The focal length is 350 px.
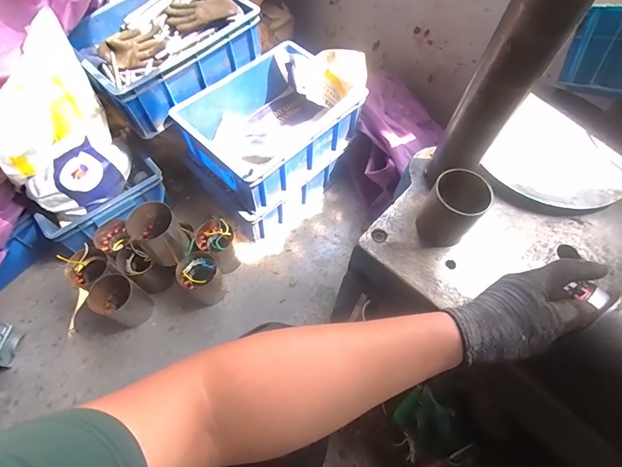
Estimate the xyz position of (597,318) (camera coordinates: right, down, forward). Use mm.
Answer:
(272, 81, 331)

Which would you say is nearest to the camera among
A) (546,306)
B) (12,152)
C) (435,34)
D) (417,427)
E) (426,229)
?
(546,306)

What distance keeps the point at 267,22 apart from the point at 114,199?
713 mm

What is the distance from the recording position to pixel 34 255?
0.89 metres

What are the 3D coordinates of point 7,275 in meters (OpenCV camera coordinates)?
(-0.747, 0.104, 0.859)

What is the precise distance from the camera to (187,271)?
0.82m

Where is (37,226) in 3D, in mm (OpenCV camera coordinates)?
(-667, -17, 850)

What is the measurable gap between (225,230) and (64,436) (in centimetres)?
66.8

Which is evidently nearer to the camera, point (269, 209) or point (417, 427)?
point (417, 427)

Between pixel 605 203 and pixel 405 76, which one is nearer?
pixel 605 203

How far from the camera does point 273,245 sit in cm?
95.6

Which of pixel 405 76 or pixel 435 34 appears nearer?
pixel 435 34

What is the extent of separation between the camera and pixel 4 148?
614mm

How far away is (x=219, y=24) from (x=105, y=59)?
0.913 feet

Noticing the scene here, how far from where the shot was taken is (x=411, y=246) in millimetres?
483

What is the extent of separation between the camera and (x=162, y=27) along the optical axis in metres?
0.85

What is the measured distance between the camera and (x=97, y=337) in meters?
0.83

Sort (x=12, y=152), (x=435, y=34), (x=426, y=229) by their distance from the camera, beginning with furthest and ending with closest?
(x=435, y=34) > (x=12, y=152) > (x=426, y=229)

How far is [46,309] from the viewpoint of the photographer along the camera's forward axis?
2.772ft

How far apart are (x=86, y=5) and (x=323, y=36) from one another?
2.355 feet

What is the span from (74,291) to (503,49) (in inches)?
39.41

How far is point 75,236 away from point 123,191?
0.498 ft

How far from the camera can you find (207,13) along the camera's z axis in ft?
2.75
